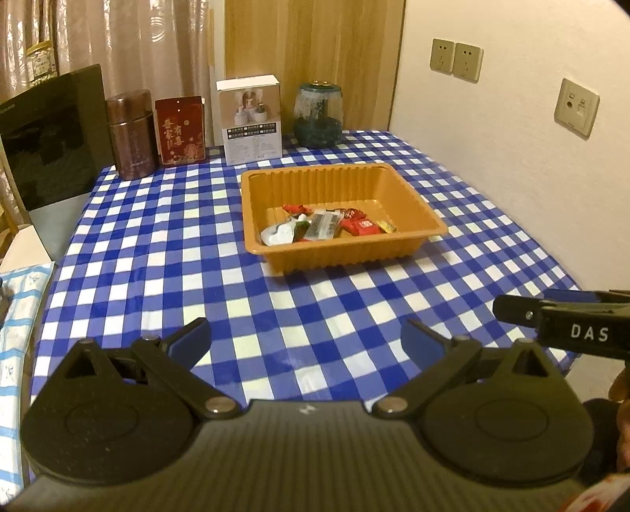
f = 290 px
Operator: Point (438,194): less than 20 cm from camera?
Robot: No.
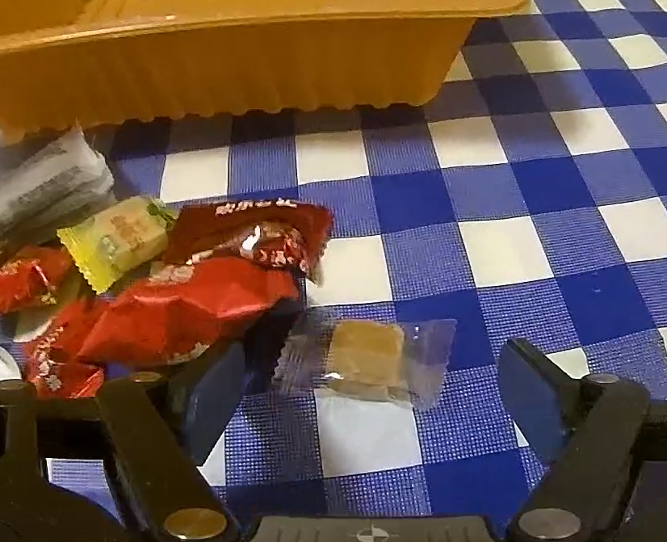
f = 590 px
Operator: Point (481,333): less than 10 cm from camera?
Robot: No.
